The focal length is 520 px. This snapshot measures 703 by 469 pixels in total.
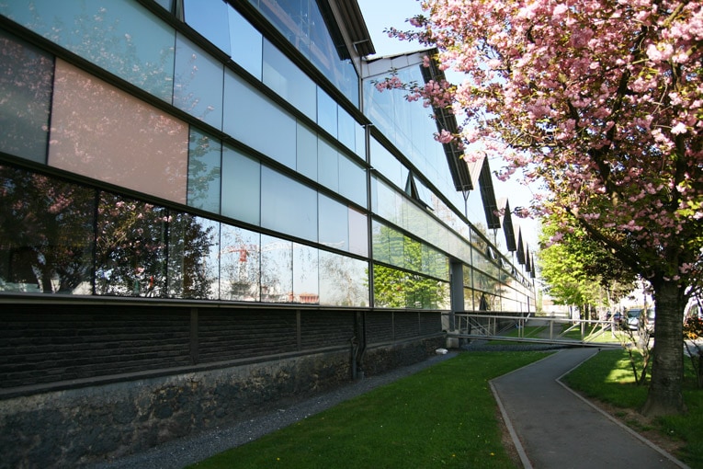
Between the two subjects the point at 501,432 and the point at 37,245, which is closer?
the point at 37,245

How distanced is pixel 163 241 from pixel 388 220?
10613mm

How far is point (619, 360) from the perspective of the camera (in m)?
17.0

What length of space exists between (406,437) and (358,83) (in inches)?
478

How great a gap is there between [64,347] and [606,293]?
3912 centimetres

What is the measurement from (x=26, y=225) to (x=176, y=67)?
362cm

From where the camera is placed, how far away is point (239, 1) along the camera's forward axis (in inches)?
400

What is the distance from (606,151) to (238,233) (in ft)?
21.4

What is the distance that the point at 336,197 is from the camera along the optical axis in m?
13.9

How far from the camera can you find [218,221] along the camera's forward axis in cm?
898

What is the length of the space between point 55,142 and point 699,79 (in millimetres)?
8252

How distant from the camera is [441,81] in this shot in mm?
9633

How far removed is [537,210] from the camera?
1057 centimetres

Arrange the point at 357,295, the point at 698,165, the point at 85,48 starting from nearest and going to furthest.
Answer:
the point at 85,48 → the point at 698,165 → the point at 357,295

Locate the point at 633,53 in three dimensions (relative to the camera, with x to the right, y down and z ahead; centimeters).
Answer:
(410, -263, 756)

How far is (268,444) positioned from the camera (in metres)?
7.21

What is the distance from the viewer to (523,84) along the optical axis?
313 inches

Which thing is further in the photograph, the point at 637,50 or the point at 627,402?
the point at 627,402

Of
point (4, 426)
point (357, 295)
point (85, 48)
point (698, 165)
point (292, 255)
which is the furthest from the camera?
point (357, 295)

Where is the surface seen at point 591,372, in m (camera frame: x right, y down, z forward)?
(6.54, 3.77, 14.17)

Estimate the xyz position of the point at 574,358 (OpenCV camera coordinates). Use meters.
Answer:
(8.35, 4.62, 19.44)

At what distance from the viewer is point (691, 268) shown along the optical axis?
8391mm

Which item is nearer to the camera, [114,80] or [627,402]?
[114,80]
